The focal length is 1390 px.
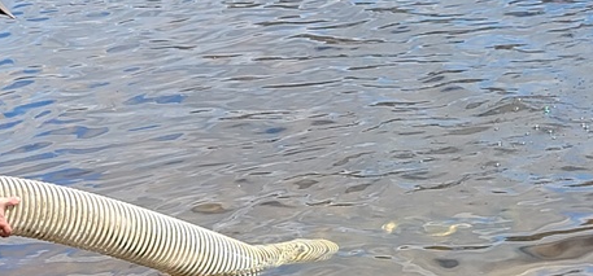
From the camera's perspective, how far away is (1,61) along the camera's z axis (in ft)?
44.7

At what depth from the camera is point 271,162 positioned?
9461 millimetres

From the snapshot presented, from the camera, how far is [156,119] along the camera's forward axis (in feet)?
35.6

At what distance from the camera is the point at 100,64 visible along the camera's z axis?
13.1 m

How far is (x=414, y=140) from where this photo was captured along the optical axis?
9.69 m

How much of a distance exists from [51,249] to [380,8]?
721 cm

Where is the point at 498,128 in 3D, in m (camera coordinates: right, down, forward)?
(1.41, -0.06, 9.75)

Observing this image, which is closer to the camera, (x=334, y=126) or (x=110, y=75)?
(x=334, y=126)

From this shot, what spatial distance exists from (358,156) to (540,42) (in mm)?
3479

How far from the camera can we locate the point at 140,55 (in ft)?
43.8

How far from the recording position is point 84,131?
10.6 meters

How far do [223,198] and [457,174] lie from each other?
1487mm

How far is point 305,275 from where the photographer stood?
7.30m

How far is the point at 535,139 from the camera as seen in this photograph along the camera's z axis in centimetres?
941

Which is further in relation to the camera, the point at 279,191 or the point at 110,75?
the point at 110,75

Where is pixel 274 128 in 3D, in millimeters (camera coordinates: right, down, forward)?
(-165, -67, 10334)

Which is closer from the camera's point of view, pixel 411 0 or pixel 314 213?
pixel 314 213

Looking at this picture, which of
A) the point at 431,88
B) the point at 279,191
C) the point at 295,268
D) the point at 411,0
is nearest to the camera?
the point at 295,268

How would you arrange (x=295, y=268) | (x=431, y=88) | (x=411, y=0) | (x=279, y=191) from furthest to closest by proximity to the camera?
(x=411, y=0), (x=431, y=88), (x=279, y=191), (x=295, y=268)

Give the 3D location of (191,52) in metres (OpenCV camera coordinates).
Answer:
(-1.01, -0.82, 13.32)

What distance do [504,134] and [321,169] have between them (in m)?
1.33

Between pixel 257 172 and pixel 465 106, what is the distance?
6.44 feet

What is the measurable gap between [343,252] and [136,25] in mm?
7656
